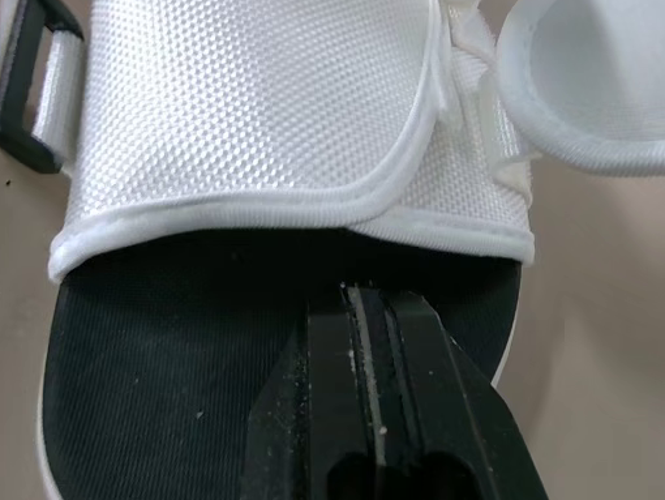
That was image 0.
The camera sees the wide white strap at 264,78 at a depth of 82 millimetres.
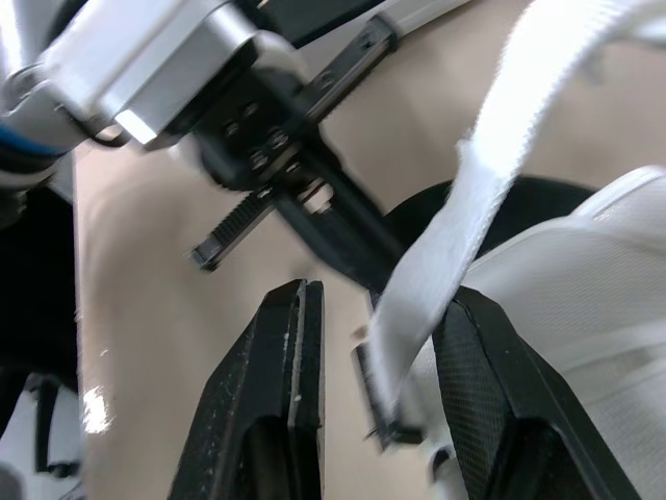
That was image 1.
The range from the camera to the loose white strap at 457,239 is 78 millimetres.
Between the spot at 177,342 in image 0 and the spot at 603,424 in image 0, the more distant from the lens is the spot at 603,424 in image 0.
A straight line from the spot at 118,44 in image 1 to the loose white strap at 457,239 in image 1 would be 81 millimetres long.
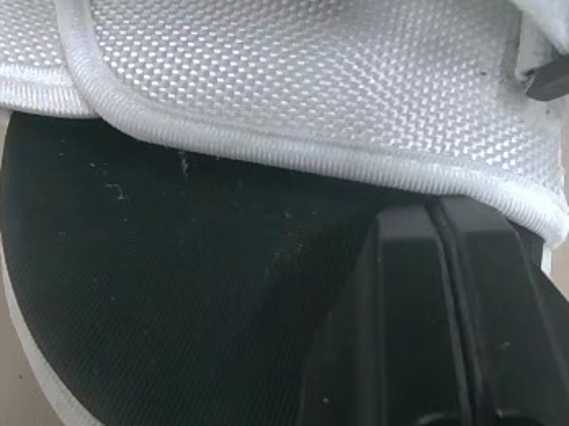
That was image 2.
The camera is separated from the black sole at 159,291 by 100 millimetres.
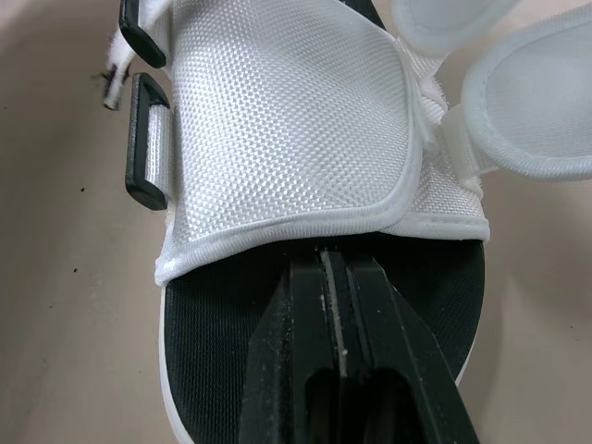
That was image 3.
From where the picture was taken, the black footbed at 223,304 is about 92 millimetres away.
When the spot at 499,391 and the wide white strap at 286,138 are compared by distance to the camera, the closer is the wide white strap at 286,138.
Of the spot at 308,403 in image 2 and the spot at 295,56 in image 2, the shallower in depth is the spot at 308,403 in image 2.
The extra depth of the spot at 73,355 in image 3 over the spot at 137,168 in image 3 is 21 millimetres.
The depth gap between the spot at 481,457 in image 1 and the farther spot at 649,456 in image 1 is 26 millimetres.
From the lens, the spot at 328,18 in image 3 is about 112 millimetres away.
